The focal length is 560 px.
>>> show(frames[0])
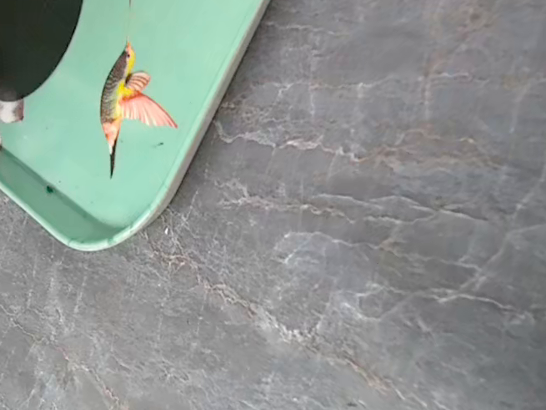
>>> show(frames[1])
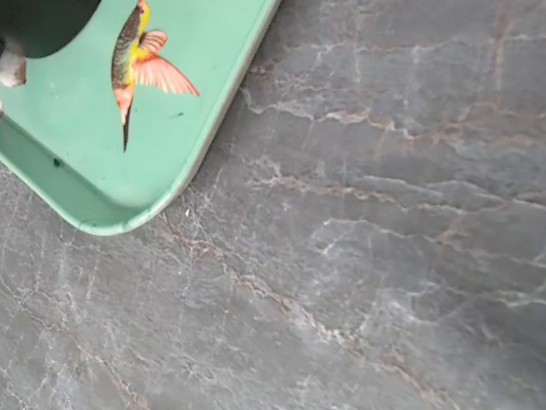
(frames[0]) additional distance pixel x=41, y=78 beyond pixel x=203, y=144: 1.9 inches.
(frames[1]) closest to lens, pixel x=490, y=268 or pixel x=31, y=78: Pixel x=490, y=268.
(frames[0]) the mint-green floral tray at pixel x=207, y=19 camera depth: 9.5 inches.
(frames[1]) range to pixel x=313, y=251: 7.3 inches.
